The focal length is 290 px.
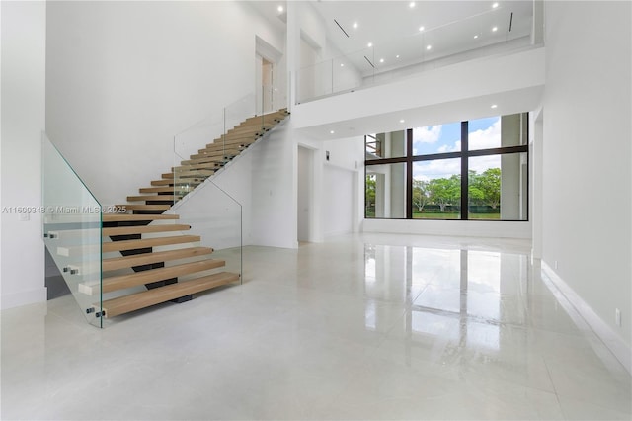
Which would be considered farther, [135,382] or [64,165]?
[64,165]

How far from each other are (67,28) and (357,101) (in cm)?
573

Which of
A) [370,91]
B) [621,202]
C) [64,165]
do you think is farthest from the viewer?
[370,91]

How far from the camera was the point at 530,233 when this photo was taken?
10312mm

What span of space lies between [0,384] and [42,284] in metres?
2.34

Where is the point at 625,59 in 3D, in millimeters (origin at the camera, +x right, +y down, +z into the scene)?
(2303, -1120, 2191)

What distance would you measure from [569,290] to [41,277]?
21.8 feet

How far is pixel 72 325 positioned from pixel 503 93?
24.5ft

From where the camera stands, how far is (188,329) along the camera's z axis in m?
2.78

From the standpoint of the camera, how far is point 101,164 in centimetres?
563

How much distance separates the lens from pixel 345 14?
948 centimetres

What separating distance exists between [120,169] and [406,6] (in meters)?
9.05

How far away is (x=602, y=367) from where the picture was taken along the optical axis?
212 centimetres

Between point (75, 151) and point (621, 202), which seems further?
point (75, 151)

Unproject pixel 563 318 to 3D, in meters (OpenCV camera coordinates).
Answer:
(2.55, 1.12, 3.04)

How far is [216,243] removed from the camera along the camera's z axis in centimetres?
523

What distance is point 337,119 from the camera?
7363 mm

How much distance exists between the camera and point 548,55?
16.4 feet

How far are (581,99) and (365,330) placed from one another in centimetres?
342

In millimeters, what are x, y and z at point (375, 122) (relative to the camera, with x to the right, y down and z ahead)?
(1515, -2241, 7469)

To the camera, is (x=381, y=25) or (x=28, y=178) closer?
(x=28, y=178)

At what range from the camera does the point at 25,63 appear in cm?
366

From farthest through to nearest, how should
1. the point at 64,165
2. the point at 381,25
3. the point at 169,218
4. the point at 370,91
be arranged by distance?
the point at 381,25
the point at 370,91
the point at 169,218
the point at 64,165
